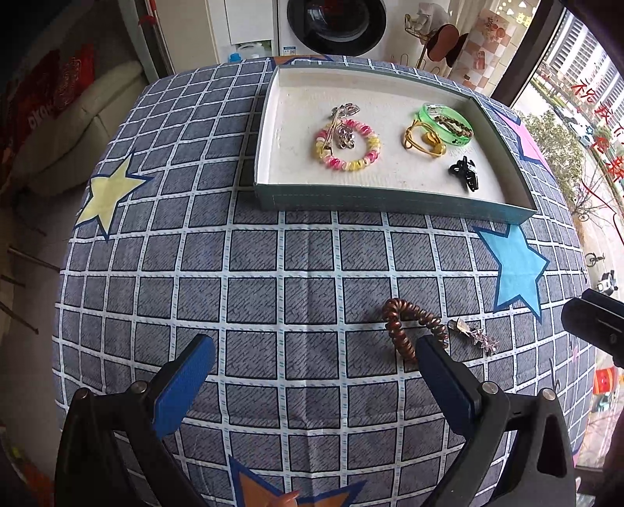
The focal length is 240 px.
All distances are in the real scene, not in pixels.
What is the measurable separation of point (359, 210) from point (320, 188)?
0.149 ft

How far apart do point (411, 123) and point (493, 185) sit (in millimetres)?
124

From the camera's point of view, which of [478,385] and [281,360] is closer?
[478,385]

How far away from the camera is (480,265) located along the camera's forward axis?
186 mm

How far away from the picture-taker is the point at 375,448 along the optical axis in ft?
0.449

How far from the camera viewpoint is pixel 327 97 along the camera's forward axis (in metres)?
0.245

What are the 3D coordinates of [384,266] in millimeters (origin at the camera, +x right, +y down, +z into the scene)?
(54, 0, 181)

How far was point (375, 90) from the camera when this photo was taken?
0.258 m

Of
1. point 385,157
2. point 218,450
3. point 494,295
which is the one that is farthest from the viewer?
point 385,157

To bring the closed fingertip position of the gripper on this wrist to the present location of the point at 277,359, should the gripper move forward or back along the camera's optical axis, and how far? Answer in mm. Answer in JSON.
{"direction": "forward", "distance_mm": 26}

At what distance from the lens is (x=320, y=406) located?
147mm

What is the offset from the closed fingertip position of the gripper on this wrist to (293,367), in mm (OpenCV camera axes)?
(-15, 35, 24)

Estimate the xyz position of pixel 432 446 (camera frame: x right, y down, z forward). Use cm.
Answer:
(9.5, 14.4, 13.6)

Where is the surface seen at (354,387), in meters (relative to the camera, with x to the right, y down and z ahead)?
(0.028, 0.084, 0.151)

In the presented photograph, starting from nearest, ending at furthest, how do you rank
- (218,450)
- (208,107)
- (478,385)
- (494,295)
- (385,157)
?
(478,385) < (218,450) < (494,295) < (385,157) < (208,107)

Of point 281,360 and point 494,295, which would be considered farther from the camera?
point 494,295

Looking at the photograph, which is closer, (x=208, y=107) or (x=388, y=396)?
(x=388, y=396)

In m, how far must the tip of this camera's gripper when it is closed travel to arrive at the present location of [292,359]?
0.042

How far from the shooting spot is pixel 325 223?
191 millimetres

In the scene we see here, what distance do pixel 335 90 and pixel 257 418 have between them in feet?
1.179

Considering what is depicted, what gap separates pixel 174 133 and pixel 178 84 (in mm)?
158

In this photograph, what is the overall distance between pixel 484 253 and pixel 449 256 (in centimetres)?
4.7

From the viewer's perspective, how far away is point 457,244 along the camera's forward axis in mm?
192

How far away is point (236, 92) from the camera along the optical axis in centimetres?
25.2

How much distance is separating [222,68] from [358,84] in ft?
0.747

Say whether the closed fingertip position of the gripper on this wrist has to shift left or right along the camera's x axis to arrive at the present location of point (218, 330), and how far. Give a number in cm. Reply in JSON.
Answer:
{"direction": "left", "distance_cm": 6.9}

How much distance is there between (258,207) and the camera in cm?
19.3
